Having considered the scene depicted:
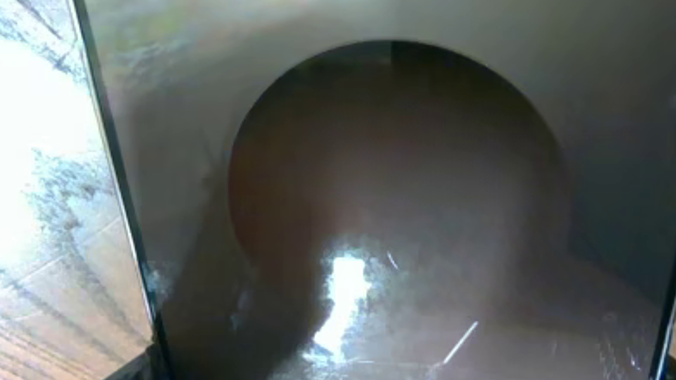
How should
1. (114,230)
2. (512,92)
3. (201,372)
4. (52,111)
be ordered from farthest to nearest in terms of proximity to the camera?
(114,230) > (52,111) > (201,372) > (512,92)

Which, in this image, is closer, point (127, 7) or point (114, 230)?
point (127, 7)

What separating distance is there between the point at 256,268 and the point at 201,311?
0.040 ft

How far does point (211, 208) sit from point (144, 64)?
22 millimetres

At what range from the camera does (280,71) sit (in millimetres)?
78

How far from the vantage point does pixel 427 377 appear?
91mm

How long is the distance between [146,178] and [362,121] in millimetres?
33

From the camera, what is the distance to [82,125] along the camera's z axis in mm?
175

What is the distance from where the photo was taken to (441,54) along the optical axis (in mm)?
73

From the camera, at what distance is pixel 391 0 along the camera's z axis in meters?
0.07

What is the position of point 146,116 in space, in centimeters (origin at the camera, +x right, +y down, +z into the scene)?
(-2.6, -1.0, 8.3)

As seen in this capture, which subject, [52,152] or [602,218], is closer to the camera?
[602,218]

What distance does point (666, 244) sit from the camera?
0.249 feet

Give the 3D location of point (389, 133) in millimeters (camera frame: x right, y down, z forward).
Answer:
(7, -8, 78)

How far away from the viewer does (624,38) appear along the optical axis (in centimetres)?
6.8

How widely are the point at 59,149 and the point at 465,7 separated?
0.15 m

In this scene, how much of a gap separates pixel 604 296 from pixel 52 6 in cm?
14.8

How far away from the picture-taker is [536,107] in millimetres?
73

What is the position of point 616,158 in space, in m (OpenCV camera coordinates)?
(0.039, -0.004, 0.073)

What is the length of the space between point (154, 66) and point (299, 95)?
2.0 centimetres

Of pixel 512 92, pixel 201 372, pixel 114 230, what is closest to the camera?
pixel 512 92

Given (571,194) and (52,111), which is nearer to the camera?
(571,194)

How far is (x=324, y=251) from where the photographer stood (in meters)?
0.09
